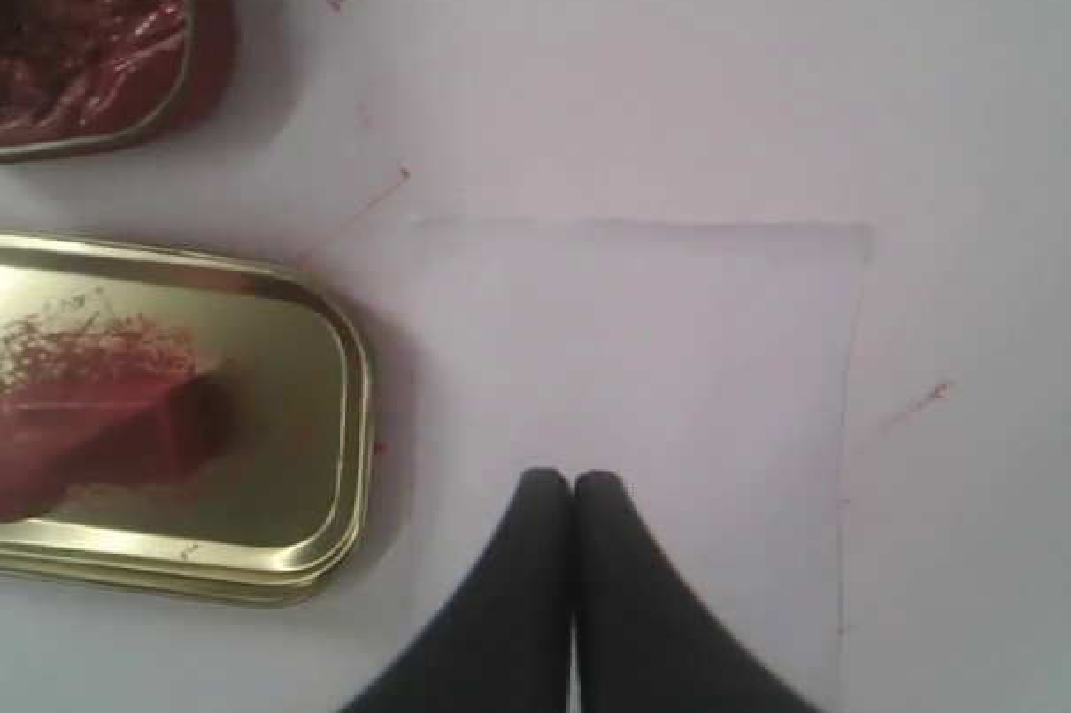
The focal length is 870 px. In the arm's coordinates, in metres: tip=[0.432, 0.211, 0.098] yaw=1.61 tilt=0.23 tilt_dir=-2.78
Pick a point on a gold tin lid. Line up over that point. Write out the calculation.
Gold tin lid: pixel (245, 515)
Spot straight below the gripper: (583, 422)
Offset right in the image ≈ -0.083 m
Offset up in the image ≈ -0.027 m
Image right, in the arm's axes = (cos(yaw), sin(yaw)) = (cos(1.61), sin(1.61)) = (-0.039, 0.999)
Image up, in the arm's axes = (-sin(yaw), cos(yaw)) = (-0.999, -0.039)
Move = offset right * image right + offset up * image up = -0.083 * (-0.039, 0.999) + (-0.027) * (-0.999, -0.039) = (0.030, -0.082) m
Goal = tip + move = (0.432, 0.211) + (0.030, -0.082) = (0.462, 0.129) m
Length of the move = sqrt(0.030^2 + (-0.082)^2) = 0.087 m
Lined up to begin with (within 0.02 m)? 0.087 >= 0.02, so no
